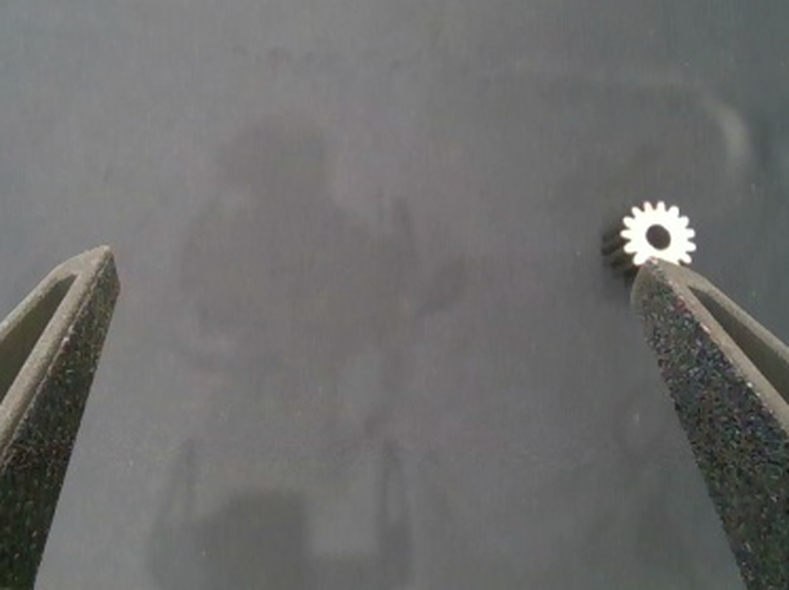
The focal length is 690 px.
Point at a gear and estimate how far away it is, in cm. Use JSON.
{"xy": [654, 237], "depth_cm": 38.4}
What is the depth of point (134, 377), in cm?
36.6
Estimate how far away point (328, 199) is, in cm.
39.7
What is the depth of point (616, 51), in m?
0.435
